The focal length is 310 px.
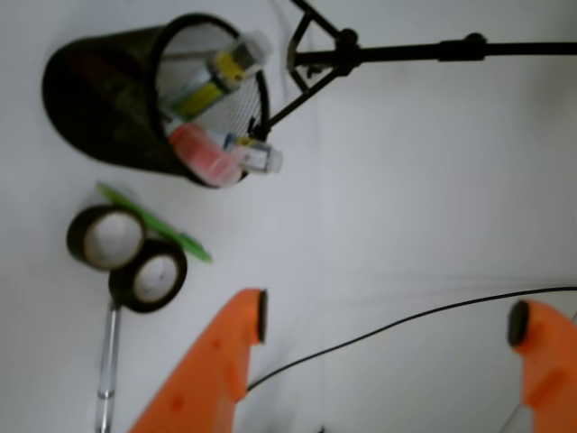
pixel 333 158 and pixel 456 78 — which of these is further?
pixel 333 158

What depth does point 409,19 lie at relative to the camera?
38.0 centimetres

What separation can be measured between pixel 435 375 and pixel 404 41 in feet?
2.032

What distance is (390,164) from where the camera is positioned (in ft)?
1.565

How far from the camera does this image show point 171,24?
0.132m

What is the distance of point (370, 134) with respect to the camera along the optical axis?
1.536 ft

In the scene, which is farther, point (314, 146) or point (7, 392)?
point (314, 146)

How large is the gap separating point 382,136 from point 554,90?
0.671 ft

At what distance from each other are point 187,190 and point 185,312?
0.127 m

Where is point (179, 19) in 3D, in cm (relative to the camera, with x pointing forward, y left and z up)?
(13.5, 5.2, 8.9)

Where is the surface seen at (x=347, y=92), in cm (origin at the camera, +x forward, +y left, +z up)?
(45.0, -7.2, 19.0)

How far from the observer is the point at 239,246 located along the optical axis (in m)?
0.375

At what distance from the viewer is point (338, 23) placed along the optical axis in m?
0.411

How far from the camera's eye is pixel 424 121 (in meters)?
0.427

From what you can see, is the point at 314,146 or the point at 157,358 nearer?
the point at 157,358

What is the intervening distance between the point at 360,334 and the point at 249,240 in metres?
0.414

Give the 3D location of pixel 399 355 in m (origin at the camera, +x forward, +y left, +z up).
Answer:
(0.652, -0.214, -0.283)

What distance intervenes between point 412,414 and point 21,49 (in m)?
0.884

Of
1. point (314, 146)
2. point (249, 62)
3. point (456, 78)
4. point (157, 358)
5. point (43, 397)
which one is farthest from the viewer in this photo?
point (314, 146)

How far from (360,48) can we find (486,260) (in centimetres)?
37.1

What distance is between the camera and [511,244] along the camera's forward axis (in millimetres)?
458

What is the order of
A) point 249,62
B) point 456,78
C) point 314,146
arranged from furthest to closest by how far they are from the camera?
point 314,146, point 456,78, point 249,62

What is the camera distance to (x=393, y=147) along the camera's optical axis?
46.3cm
